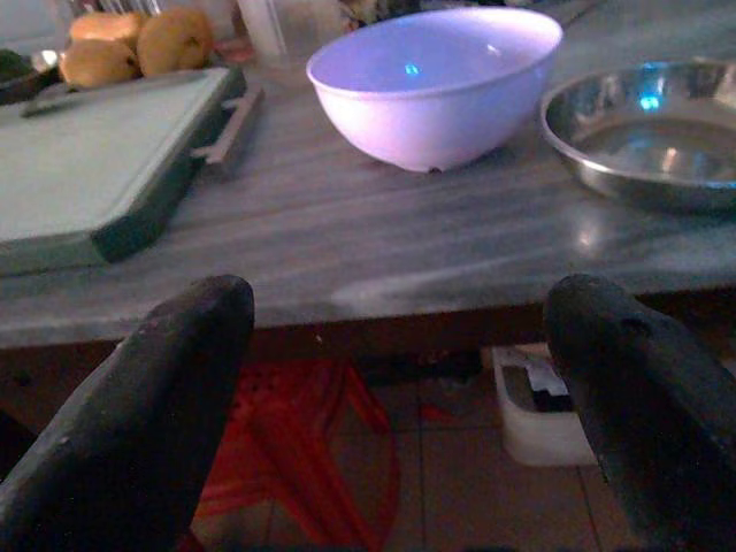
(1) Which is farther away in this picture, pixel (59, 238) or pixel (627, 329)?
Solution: Pixel (59, 238)
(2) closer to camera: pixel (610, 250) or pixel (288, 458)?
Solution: Pixel (610, 250)
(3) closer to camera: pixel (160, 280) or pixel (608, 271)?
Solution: Pixel (608, 271)
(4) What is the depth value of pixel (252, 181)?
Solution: Approx. 29.6 centimeters
